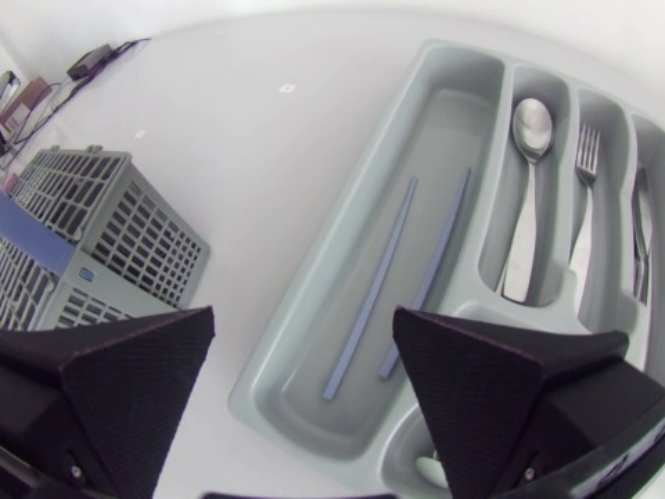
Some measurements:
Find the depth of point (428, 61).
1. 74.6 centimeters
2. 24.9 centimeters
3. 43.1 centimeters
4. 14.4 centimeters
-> 2. 24.9 centimeters
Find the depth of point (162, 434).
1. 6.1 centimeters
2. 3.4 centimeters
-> 1. 6.1 centimeters
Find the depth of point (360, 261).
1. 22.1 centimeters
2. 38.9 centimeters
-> 1. 22.1 centimeters
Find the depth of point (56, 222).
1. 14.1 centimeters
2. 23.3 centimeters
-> 1. 14.1 centimeters
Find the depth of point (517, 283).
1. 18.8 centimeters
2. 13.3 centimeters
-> 1. 18.8 centimeters
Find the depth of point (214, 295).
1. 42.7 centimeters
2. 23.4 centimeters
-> 2. 23.4 centimeters
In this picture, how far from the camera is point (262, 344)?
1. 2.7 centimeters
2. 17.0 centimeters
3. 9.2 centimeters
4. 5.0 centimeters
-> 2. 17.0 centimeters
